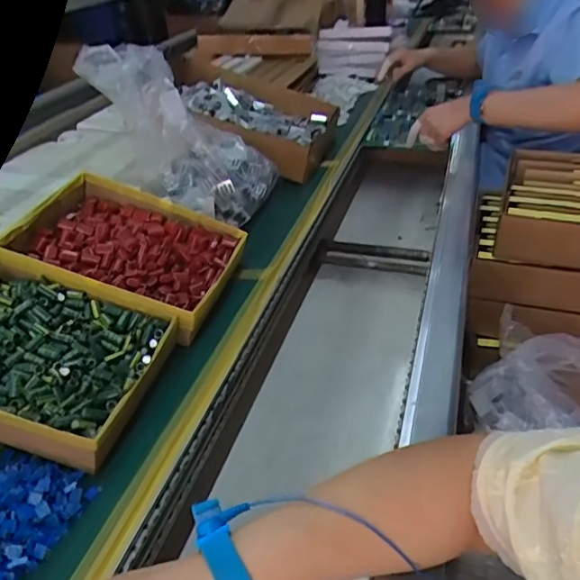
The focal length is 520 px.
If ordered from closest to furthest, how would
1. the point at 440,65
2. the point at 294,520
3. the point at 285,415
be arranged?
1. the point at 294,520
2. the point at 285,415
3. the point at 440,65

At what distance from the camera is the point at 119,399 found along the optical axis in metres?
0.477

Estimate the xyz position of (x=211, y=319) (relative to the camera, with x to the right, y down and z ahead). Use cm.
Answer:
(-9.4, 3.5, 62.5)

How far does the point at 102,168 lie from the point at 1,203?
0.537 ft

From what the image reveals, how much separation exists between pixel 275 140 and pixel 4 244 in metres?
0.474

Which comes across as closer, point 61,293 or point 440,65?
point 61,293

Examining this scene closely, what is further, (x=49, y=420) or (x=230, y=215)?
(x=230, y=215)

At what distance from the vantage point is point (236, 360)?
588 millimetres

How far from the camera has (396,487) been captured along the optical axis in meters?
0.376

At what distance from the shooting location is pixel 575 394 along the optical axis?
2.271 ft

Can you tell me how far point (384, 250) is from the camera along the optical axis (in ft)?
2.835

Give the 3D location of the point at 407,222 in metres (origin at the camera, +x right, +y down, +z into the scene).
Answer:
(0.228, -0.132, 1.015)

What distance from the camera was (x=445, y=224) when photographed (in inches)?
29.87

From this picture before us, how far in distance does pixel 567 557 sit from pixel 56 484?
38.5 centimetres

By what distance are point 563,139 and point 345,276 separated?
58.0 centimetres

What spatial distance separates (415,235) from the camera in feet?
3.299

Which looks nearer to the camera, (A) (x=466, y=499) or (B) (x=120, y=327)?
(A) (x=466, y=499)

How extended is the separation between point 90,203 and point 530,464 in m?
0.606

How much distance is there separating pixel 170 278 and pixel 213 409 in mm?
180

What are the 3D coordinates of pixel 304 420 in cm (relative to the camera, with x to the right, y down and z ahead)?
(1.9, 16.5, 66.5)

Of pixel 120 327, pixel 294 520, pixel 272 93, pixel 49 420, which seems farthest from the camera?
pixel 272 93

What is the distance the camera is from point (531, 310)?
77.3 cm

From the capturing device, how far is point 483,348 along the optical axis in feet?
2.693
